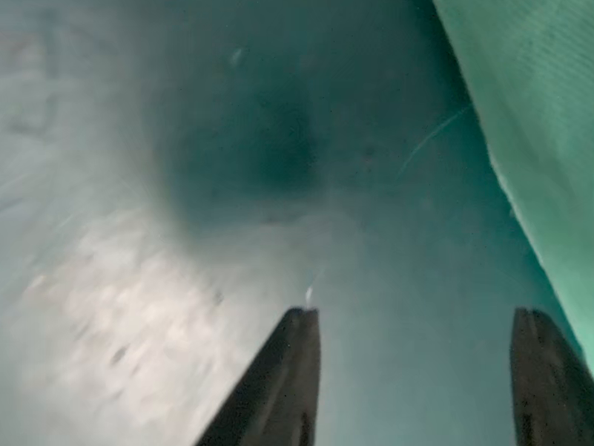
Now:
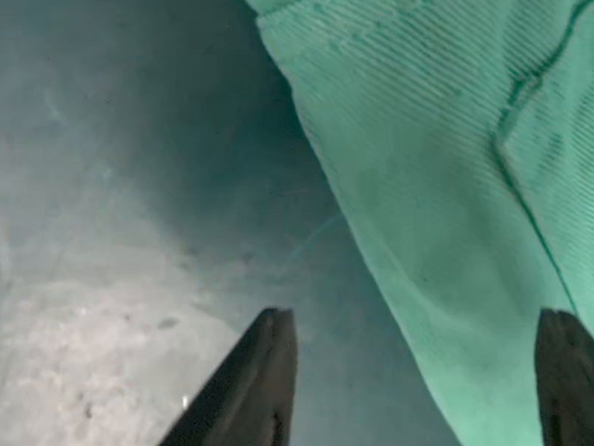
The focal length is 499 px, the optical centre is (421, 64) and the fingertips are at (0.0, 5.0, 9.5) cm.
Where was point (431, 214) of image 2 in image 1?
[583, 91]
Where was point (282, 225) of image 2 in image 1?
[403, 121]
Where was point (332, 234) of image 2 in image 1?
[451, 133]
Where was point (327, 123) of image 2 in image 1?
out of view
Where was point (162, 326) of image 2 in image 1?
[287, 217]
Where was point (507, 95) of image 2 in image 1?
out of view
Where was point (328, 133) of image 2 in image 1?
[477, 3]
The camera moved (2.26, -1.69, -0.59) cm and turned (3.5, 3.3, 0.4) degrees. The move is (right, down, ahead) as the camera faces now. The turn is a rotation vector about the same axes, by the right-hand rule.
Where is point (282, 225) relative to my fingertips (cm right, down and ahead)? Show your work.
In image 1: (403, 121)
Lens distortion: small
With the camera's turn undone = (403, 121) rotated by (-3.5, -3.3, -0.4) degrees = (374, 153)
Shift in x = 374 - 282 = 92 px
Pixels from centre = 374 - 421 = -47 px
Depth = (focal length × move right - pixels from centre × move ahead) / shift = (499 × 2.26 - (-47) × (-0.59)) / 92 = (1127.74 - 27.73) / 92 = 1100.01 / 92 = 12.0 cm
Right of the camera ≈ -3.3 cm
Down from the camera ≈ 3.6 cm
From the fingertips = (right, down, depth) - fingertips = (-3.3, 3.6, 12.0) - (0.0, 5.0, 9.5) = (-3.3, -1.4, 2.5) cm
Is that point where the fingertips would close? no
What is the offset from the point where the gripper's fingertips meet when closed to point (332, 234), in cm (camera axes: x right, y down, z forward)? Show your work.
In image 1: (451, 133)
Lens distortion: small
With the camera's turn undone = (451, 133) rotated by (-3.5, -3.3, -0.4) degrees = (423, 164)
Shift in x = 423 - 332 = 91 px
Pixels from centre = 423 - 421 = 2 px
Depth = (focal length × move right - pixels from centre × move ahead) / shift = (499 × 2.26 - 2 × (-0.59)) / 91 = (1127.74 - (-1.18)) / 91 = 1128.92 / 91 = 12.4 cm
Right of the camera ≈ -2.2 cm
Down from the camera ≈ 4.0 cm
From the fingertips = (right, down, depth) - fingertips = (-2.2, 4.0, 12.4) - (0.0, 5.0, 9.5) = (-2.2, -1.0, 2.9) cm
Is that point where the fingertips would close? no
